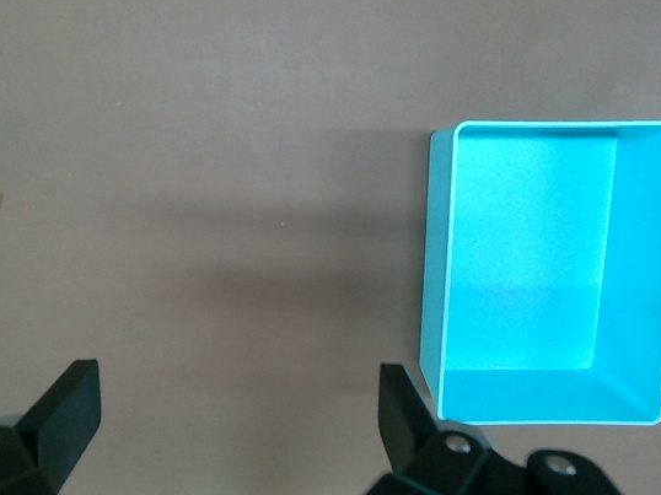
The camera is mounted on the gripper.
Q: how far are the fingertips from the bin at (435, 274)?
Options: 22 centimeters | 41 centimeters
41 centimeters
